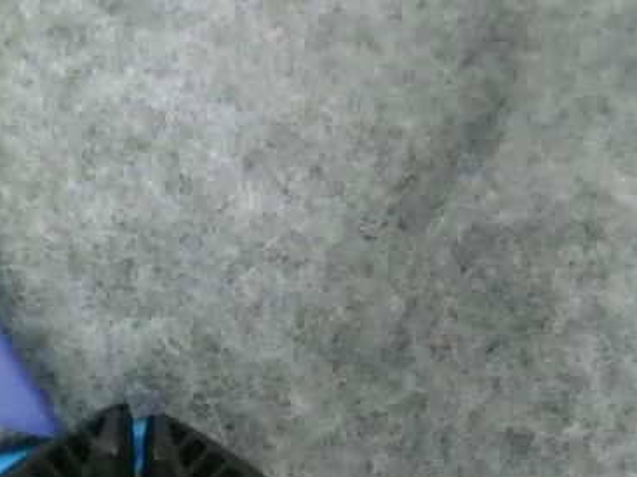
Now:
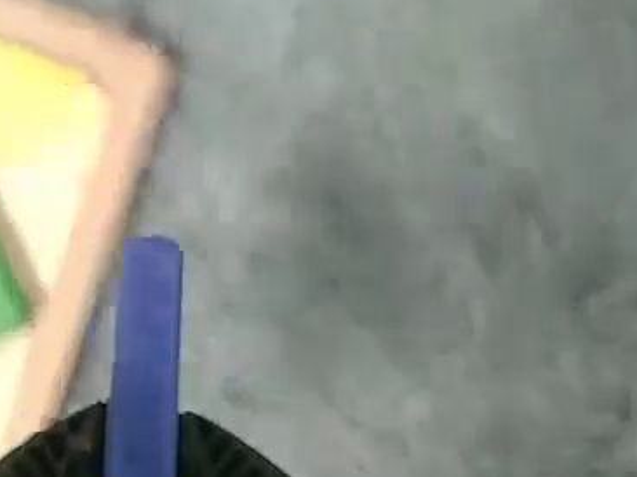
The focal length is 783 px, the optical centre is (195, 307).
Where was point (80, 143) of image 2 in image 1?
out of view
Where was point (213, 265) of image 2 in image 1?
out of view
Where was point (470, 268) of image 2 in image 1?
out of view
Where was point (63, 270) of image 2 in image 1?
out of view
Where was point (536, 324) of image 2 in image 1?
out of view
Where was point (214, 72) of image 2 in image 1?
out of view
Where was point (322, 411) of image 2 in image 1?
[239, 11]
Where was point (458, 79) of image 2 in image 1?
out of view
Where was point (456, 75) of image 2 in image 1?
out of view
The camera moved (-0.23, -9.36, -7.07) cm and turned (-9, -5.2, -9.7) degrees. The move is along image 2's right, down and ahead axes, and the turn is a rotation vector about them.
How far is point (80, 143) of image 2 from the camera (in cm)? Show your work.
Same point in image 1: out of view, so can't triangulate
Depth by eye: about 17.2 cm
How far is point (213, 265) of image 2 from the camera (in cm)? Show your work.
Same point in image 1: out of view, so can't triangulate
Depth by eye: about 18.6 cm
